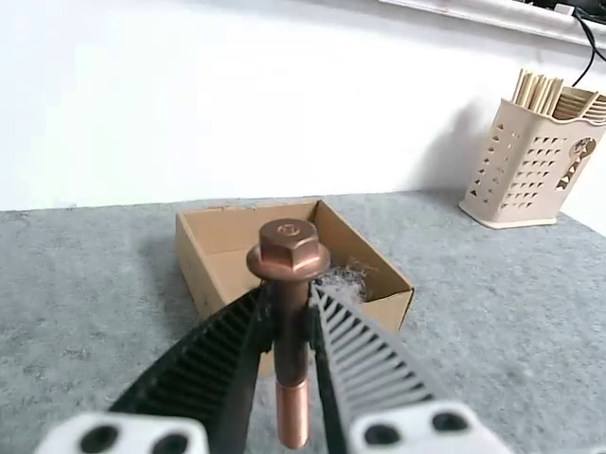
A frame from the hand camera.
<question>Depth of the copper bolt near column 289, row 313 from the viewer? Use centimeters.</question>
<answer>11.4</answer>
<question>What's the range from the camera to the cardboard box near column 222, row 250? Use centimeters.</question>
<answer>42.1</answer>
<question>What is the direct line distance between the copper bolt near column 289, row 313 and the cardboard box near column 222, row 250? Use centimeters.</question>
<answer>31.6</answer>
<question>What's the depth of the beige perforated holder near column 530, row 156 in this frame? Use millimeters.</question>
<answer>543</answer>
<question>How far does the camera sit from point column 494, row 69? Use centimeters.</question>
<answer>59.8</answer>
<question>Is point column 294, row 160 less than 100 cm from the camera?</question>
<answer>Yes</answer>
